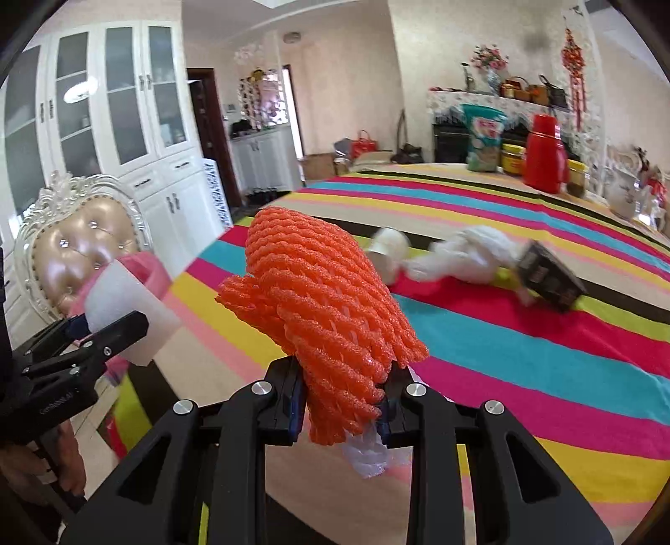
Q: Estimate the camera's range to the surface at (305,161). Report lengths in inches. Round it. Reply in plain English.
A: It's 153 in away.
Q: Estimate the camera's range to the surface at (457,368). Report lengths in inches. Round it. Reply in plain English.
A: It's 8 in away.
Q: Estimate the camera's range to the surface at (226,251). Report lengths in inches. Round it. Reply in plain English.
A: It's 17 in away.
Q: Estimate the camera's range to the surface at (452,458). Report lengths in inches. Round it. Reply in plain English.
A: It's 2 in away.
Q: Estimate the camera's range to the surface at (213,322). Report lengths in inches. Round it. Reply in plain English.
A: It's 11 in away.
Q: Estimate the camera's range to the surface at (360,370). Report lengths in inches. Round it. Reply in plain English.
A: It's 3 in away.
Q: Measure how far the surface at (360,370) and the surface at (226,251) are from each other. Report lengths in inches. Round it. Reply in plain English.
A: Somewhere around 17 in.
